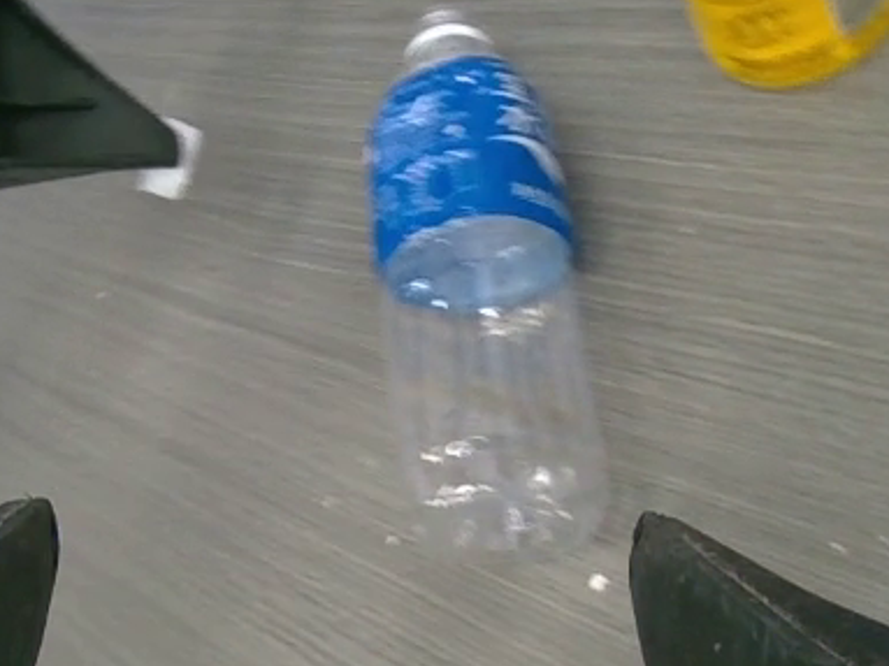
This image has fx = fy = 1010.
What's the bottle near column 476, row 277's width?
approximately 0.061 meters
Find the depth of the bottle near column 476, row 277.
approximately 0.315 meters
